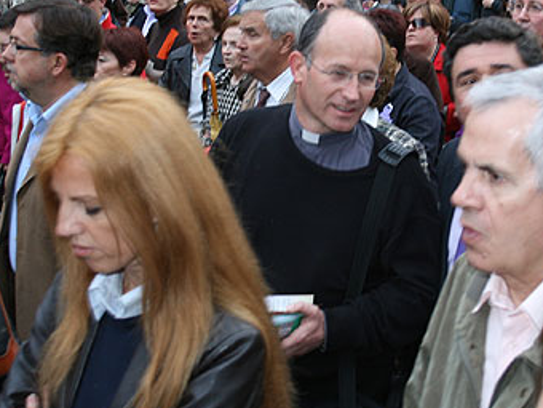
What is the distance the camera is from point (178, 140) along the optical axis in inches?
92.2

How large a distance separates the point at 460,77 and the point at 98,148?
186cm

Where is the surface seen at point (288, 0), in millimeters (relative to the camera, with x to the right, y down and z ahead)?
(91, -1111, 5749)

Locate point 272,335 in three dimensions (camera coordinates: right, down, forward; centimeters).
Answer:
(0, 30, 244)

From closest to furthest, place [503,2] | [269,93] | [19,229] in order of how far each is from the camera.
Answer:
[19,229] < [269,93] < [503,2]

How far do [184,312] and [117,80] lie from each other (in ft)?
1.92

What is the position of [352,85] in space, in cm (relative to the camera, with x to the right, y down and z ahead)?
(27, -39, 346)

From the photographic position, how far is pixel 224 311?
2.37 meters

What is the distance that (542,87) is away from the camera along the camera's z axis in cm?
243

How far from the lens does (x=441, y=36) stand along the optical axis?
7353 millimetres

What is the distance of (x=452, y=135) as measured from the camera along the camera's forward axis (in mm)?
6620

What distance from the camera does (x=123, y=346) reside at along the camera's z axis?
7.95 ft

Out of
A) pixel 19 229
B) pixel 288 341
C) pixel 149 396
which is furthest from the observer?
pixel 19 229

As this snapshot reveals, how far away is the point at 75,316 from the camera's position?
2533 millimetres

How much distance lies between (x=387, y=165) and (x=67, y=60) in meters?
1.59

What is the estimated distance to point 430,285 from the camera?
323cm

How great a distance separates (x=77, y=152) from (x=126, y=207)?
168 millimetres

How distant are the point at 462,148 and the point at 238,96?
3.74 m

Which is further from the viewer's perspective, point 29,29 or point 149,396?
point 29,29

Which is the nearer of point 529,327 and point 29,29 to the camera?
point 529,327

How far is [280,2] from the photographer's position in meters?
5.68

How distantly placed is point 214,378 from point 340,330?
2.84 feet

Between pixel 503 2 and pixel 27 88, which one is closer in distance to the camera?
pixel 27 88
